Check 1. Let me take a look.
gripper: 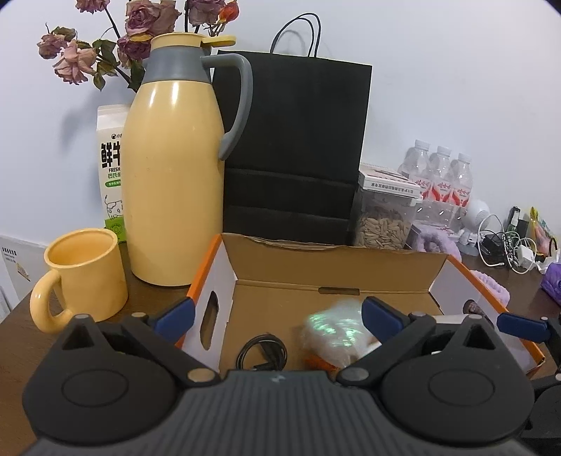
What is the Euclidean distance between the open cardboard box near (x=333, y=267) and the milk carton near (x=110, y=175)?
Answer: roughly 36 centimetres
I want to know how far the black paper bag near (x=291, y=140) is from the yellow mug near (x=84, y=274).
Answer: roughly 34 centimetres
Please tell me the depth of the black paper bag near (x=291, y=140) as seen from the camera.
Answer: roughly 40 centimetres
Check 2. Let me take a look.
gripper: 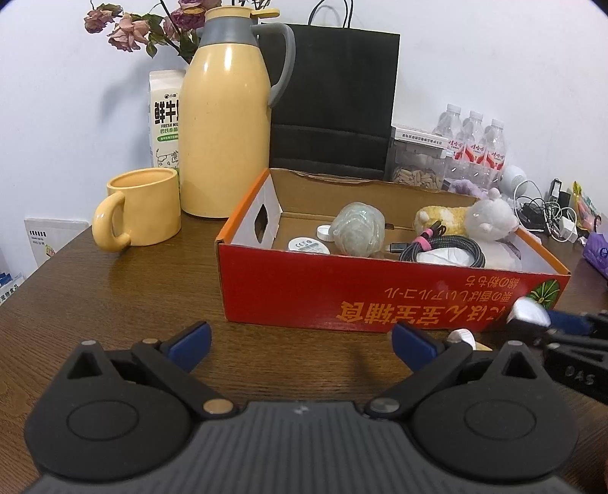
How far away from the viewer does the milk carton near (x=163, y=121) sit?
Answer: roughly 41 centimetres
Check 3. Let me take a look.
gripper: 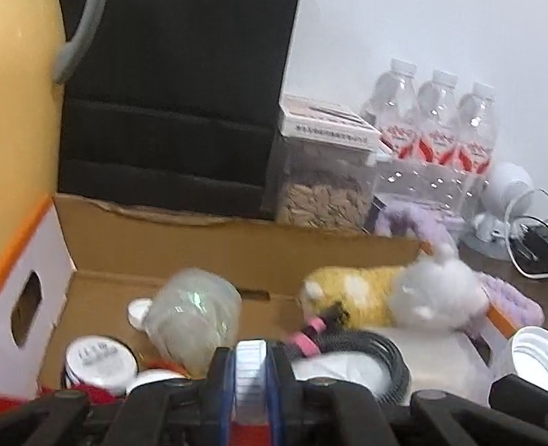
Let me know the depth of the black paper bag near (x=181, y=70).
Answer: roughly 48 centimetres
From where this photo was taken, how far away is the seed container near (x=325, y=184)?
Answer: roughly 53 centimetres
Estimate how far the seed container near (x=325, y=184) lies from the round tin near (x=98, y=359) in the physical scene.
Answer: roughly 33 centimetres
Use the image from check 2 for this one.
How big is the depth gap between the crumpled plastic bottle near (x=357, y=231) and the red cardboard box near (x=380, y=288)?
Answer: roughly 9 centimetres
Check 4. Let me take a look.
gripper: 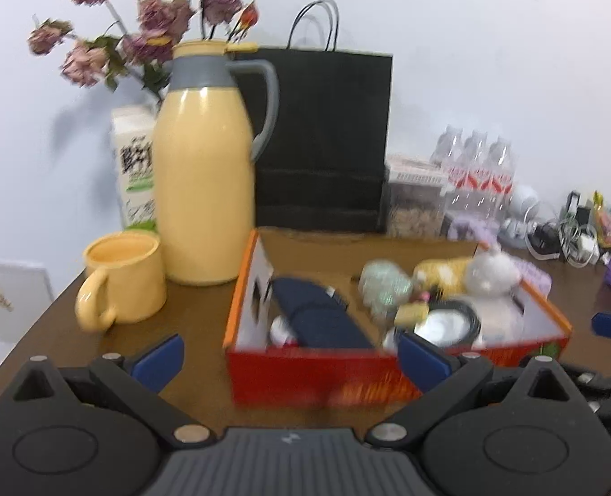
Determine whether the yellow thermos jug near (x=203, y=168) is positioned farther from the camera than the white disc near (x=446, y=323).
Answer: yes
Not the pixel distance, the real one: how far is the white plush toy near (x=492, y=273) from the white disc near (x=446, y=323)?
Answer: roughly 8 centimetres
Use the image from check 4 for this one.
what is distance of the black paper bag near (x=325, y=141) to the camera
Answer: roughly 52 centimetres
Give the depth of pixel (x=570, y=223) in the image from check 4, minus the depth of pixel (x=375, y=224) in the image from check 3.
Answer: 9 centimetres
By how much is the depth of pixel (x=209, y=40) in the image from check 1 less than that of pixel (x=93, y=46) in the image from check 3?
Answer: 23 centimetres
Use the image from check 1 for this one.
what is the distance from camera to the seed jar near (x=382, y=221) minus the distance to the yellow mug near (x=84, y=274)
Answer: roughly 22 centimetres
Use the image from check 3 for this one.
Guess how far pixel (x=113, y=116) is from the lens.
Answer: roughly 48 centimetres
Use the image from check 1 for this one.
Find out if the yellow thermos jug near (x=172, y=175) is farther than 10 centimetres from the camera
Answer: yes
